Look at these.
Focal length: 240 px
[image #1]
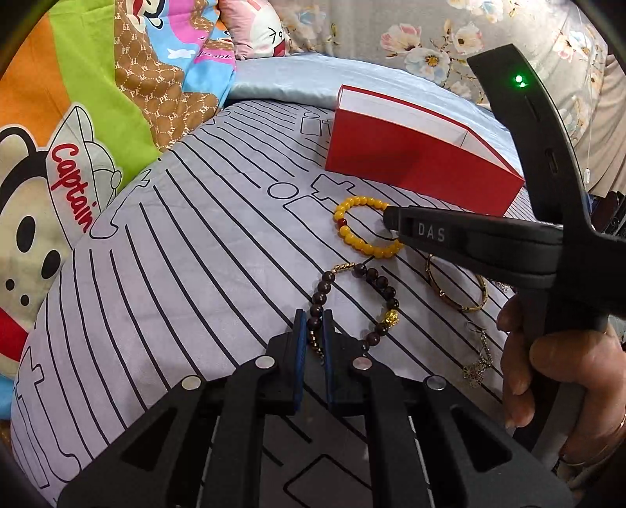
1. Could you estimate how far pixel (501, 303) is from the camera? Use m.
0.155 m
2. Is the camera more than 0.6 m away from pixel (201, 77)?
nope
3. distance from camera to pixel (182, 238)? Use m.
0.148 m
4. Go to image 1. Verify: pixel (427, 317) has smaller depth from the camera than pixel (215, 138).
yep
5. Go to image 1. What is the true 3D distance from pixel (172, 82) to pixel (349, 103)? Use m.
0.296 m
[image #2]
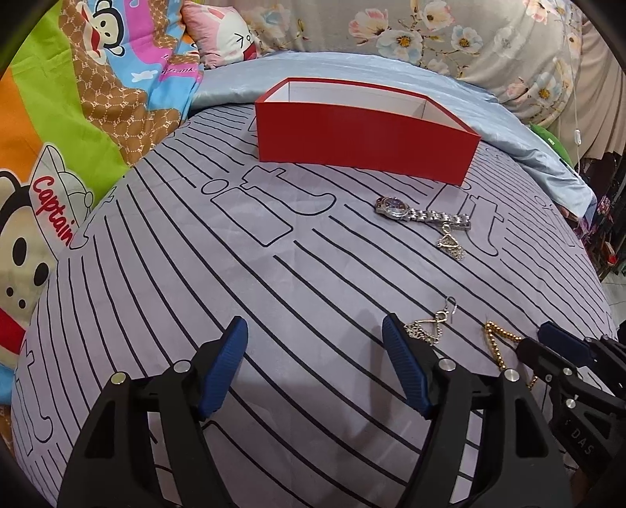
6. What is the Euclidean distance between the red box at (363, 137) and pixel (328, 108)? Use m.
0.044 m
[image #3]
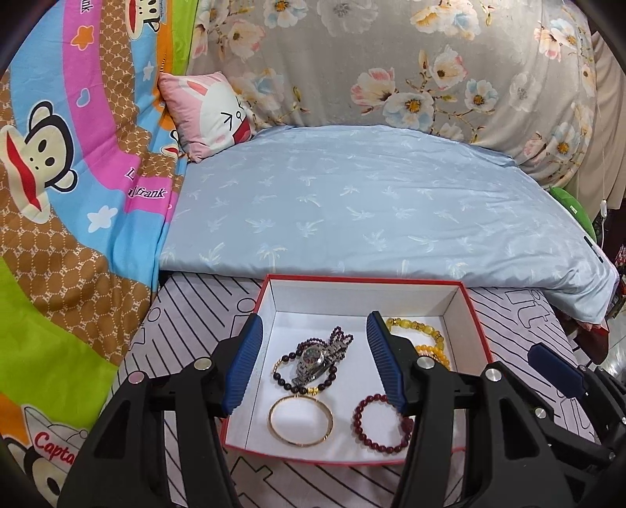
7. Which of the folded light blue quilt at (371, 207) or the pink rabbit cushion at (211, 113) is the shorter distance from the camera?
the folded light blue quilt
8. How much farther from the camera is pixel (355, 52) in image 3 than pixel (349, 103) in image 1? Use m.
0.333 m
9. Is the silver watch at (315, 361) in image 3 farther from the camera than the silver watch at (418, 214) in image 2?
yep
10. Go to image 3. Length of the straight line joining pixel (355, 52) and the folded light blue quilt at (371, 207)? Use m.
0.711 m
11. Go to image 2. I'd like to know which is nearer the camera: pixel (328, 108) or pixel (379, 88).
pixel (328, 108)
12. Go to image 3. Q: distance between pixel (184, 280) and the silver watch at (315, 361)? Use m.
0.239 m
